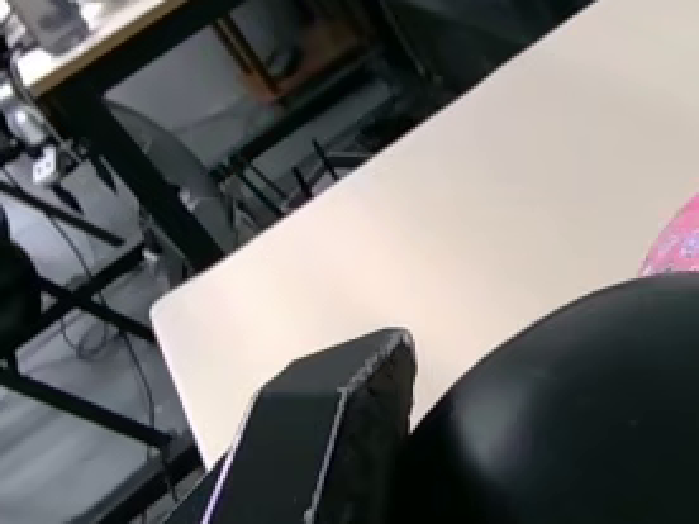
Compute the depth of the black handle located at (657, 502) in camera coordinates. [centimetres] 7 cm.
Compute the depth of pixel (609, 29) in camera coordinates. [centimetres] 81 cm.
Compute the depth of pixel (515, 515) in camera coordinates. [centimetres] 7 cm.
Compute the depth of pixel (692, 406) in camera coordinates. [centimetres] 7 cm.
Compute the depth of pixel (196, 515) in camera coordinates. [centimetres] 7 cm.
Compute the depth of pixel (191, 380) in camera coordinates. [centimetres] 74 cm.
